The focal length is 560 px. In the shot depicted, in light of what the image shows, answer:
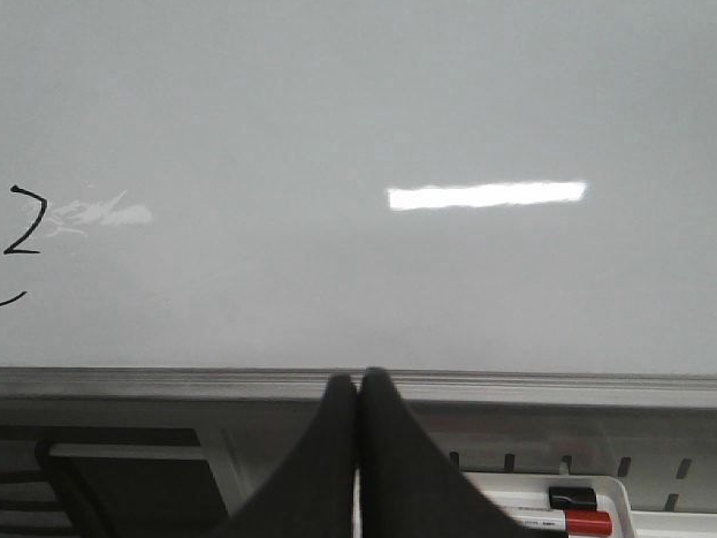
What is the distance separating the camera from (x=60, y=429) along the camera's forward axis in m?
0.45

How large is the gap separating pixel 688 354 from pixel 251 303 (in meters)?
0.24

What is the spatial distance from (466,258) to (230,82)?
0.17 m

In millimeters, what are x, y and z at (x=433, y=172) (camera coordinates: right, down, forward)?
(42, -54, 312)

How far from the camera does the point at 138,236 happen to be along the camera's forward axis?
0.34 m

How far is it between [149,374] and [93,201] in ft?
0.37

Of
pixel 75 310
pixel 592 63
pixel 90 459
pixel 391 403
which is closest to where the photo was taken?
pixel 391 403

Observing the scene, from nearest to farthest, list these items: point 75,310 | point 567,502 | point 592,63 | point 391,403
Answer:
point 391,403, point 592,63, point 75,310, point 567,502

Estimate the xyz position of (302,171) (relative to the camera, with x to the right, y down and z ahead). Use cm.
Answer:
(-3.3, -5.6, 32.4)

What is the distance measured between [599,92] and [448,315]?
0.14 metres

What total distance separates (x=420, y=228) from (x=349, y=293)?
2.19 inches

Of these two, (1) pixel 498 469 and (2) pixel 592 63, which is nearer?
(2) pixel 592 63

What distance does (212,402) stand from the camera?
0.34 m

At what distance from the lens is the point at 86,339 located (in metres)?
0.36

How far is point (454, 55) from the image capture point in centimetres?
30.3

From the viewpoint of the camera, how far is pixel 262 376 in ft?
1.12

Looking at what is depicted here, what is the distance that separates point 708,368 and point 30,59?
16.76 inches

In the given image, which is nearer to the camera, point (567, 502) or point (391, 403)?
point (391, 403)

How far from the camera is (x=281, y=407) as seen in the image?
1.126 ft

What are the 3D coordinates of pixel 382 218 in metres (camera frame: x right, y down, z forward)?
(0.014, -0.029, 0.320)

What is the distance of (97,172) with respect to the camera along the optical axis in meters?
0.34

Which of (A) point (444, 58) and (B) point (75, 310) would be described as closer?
(A) point (444, 58)

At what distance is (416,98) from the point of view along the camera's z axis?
0.31 meters
